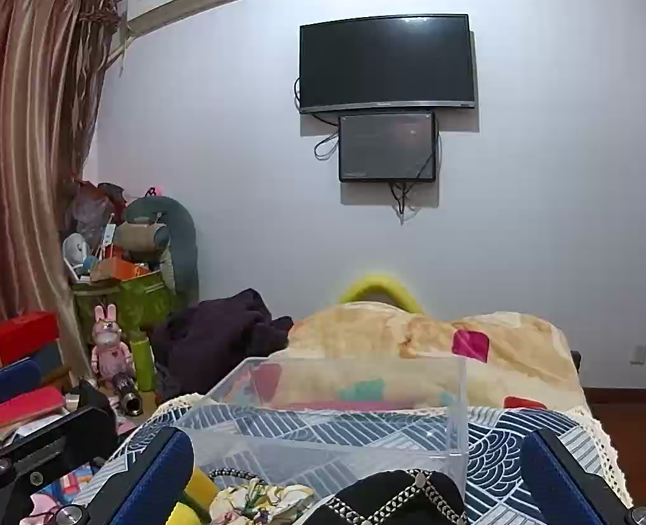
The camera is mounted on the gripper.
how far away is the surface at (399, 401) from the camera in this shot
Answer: About 0.41 m.
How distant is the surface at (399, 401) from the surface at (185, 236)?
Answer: Somewhere around 1.64 m.
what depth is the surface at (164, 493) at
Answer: Close to 0.08 m.
